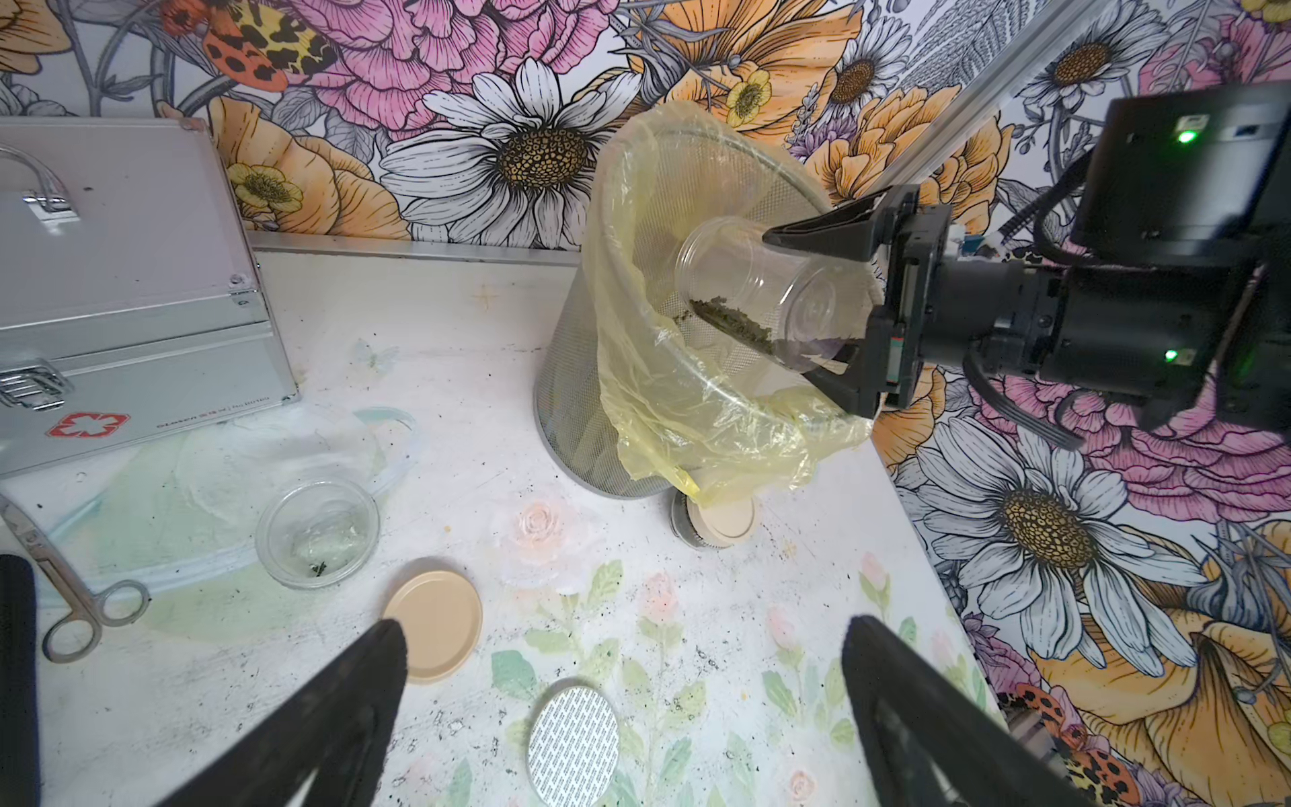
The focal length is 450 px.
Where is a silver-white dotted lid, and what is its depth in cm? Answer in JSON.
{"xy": [575, 729], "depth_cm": 39.4}
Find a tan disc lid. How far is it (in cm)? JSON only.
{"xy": [437, 609], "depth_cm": 38.9}
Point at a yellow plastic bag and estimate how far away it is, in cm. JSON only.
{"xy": [723, 441], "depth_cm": 28.6}
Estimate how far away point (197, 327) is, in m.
0.302
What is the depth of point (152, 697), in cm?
31.1
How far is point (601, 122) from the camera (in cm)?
51.4
